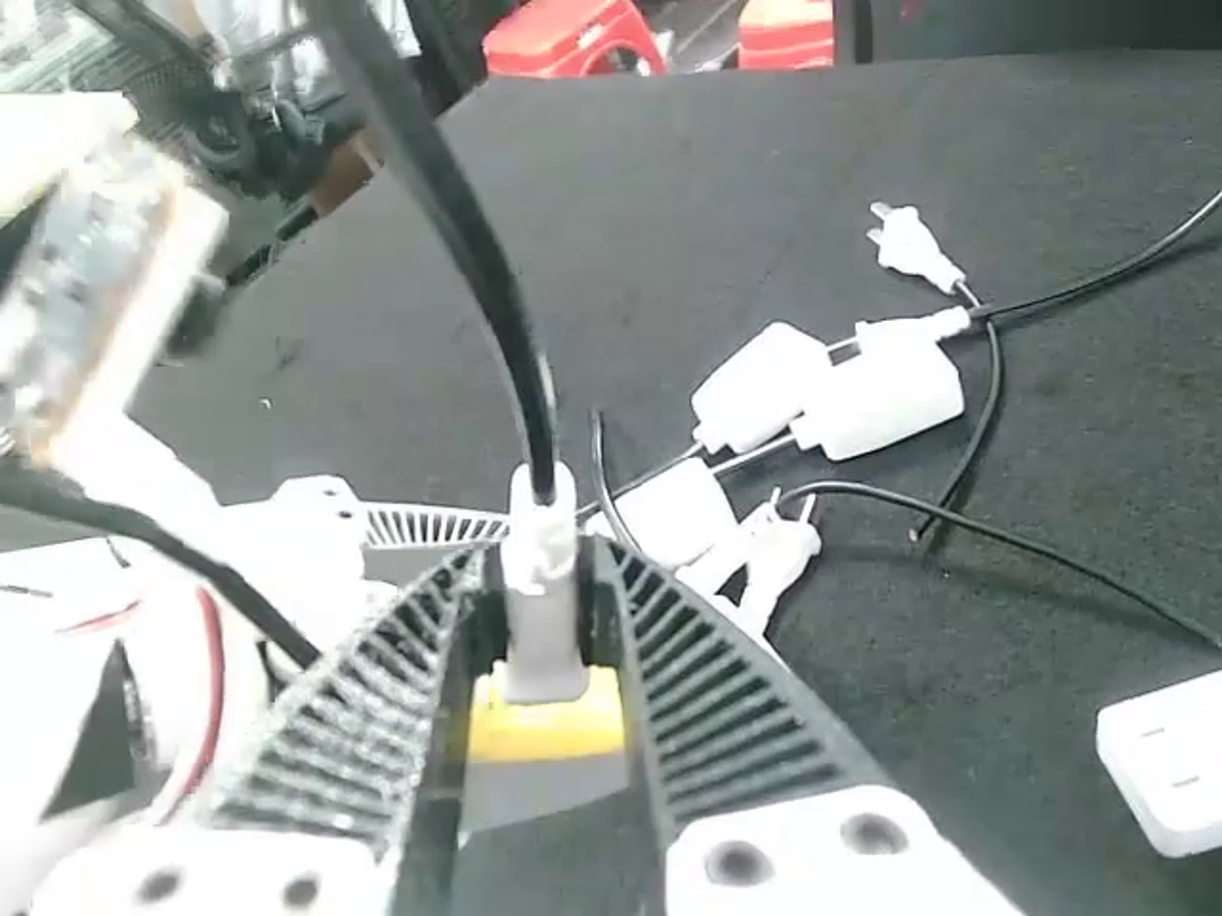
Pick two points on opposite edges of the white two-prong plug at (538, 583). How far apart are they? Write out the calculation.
Physical span ≈ 1.0 cm
Edges: (505, 584), (578, 582)
Span in the image = sqrt((578 - 505)^2 + (584 - 582)^2) = 73 px
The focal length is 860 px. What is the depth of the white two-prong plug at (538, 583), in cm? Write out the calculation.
Distance = focal length * physical span / span in the image = 860 * 1.0 / 73 = 11.8 cm
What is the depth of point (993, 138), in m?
0.398
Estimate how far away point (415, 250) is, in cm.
58.2
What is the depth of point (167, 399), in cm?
58.1
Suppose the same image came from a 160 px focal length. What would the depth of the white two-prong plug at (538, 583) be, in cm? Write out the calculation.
Distance = focal length * physical span / span in the image = 160 * 1.0 / 73 = 2.2 cm
